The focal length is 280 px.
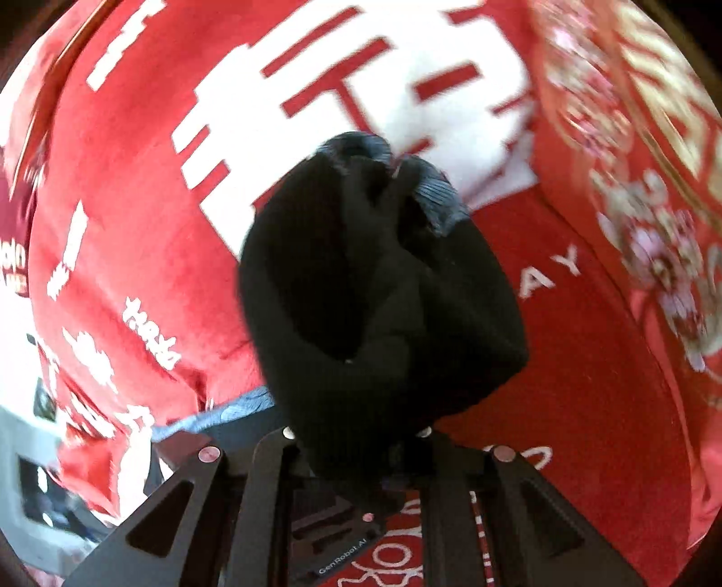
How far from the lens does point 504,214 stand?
0.257 meters

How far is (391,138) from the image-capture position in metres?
0.204

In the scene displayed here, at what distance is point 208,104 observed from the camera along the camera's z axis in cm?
19.1

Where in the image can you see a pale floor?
(11, 493)

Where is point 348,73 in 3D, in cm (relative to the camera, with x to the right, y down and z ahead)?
(-0.8, -19.3, 17.3)

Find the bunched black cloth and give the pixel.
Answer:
(384, 294)

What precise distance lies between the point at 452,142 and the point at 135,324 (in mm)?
533

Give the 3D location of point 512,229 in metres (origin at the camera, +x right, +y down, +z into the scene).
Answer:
(0.158, -0.079, 0.247)

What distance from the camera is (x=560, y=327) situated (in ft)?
0.631

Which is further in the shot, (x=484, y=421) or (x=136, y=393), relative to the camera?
(x=136, y=393)

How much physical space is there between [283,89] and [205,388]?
0.511 metres

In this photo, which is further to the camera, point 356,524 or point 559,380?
point 559,380

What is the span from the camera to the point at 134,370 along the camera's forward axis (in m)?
0.475

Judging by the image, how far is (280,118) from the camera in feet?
0.654

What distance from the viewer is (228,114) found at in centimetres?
19.8

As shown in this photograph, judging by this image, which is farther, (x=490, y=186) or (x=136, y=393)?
(x=136, y=393)

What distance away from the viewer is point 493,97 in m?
0.175

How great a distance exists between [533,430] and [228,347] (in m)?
0.387

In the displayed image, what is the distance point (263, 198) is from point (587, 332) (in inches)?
12.36
